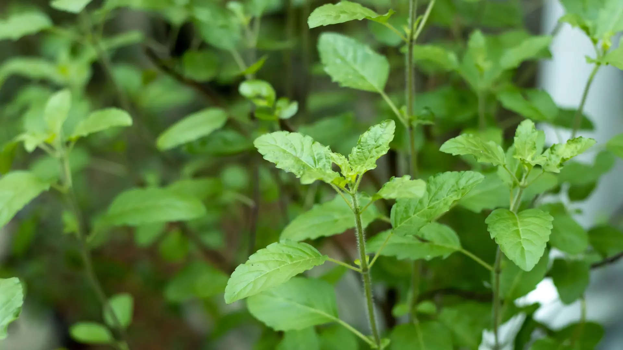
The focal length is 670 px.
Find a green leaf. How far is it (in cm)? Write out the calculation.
Pixel: (151, 208)
Opposite edges: (106, 210), (202, 205)
Size in the image = √((202 − 106)² + (210 − 205)²) = 96 px
Real size ≈ 4.3 cm
Distance = focal length × real size / size in the image = 670 × 4.3 / 96 = 30.0 cm
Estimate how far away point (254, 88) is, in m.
0.293
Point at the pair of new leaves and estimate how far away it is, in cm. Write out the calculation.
Pixel: (62, 115)
Opposite edges: (15, 137), (126, 112)
Size in the image = √((126 − 15)² + (137 − 112)²) = 114 px
Real size ≈ 5.0 cm
Distance = focal length × real size / size in the image = 670 × 5.0 / 114 = 29.4 cm
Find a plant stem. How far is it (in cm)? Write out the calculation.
Pixel: (86, 250)
Opposite edges: (60, 145), (120, 349)
Size in the image = √((120 − 60)² + (349 − 145)²) = 213 px
Real size ≈ 9.9 cm
Distance = focal length × real size / size in the image = 670 × 9.9 / 213 = 31.1 cm
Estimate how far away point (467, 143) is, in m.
0.231
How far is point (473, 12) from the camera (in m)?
0.395
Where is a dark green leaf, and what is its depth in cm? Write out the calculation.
Pixel: (352, 63)
Opposite edges: (318, 41), (385, 82)
Size in the image = √((385 − 318)² + (82 − 41)²) = 79 px
Real size ≈ 3.4 cm
Distance = focal length × real size / size in the image = 670 × 3.4 / 79 = 28.8 cm
